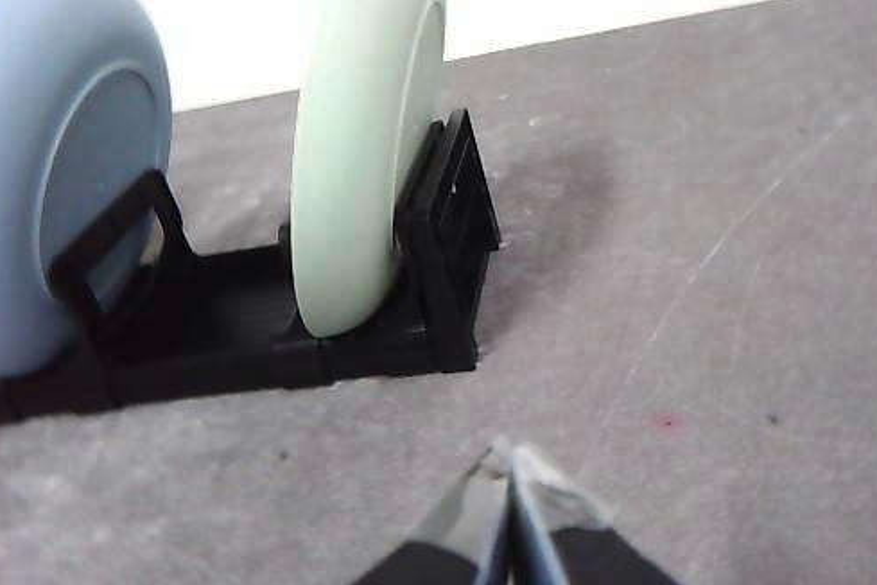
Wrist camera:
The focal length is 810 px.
To move the blue plate at pixel (38, 171) to the centre of the picture, should it be slid right or left?
=> Right.
If the image were cropped to keep only x >= width / 2, would the blue plate at pixel (38, 171) be cut out?
=> Yes.
